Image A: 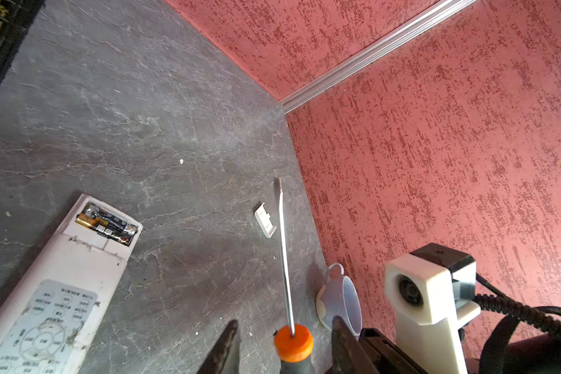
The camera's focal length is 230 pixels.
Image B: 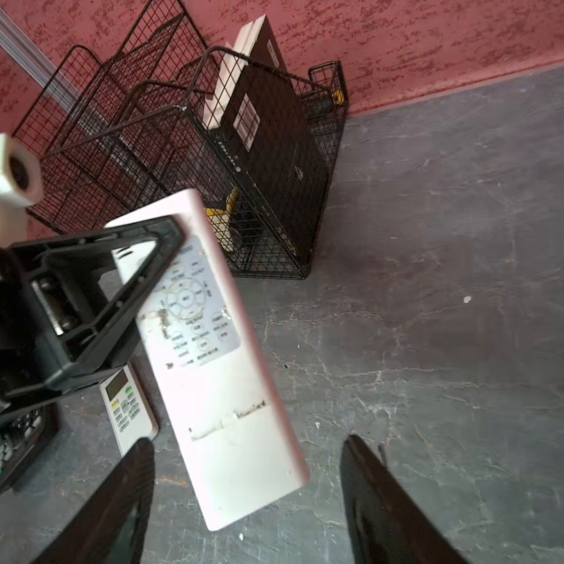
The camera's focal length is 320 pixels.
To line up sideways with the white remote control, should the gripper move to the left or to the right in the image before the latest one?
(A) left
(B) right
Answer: A
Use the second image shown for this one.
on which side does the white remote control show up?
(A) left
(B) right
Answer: A
